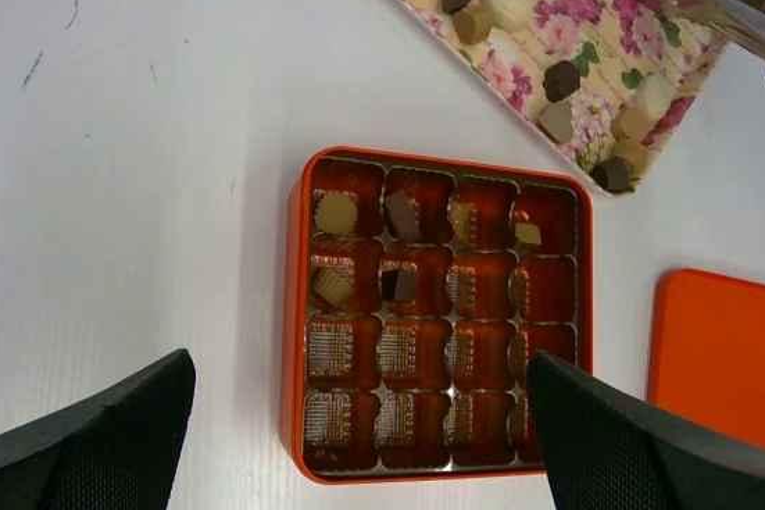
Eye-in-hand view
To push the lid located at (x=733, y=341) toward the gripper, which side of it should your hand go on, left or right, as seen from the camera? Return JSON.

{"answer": "right"}

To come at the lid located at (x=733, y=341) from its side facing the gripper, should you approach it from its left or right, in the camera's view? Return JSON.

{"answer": "left"}

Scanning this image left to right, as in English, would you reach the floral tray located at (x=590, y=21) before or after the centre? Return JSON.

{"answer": "after"}

